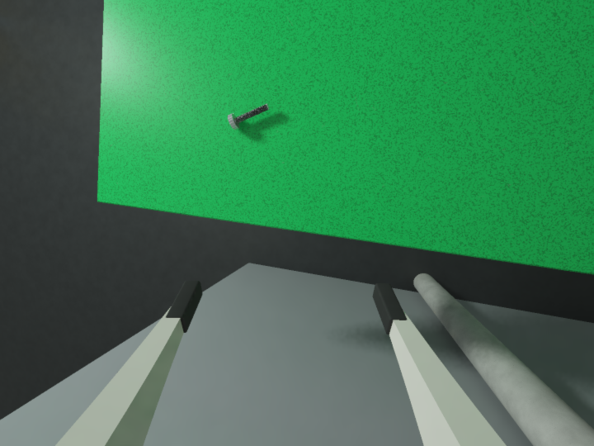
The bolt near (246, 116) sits 41.4 centimetres from the camera.
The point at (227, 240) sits 142.3 centimetres from the camera.
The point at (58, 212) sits 162.3 centimetres from the camera.
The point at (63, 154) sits 157.8 centimetres from the camera.
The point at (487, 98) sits 36.2 centimetres from the camera.
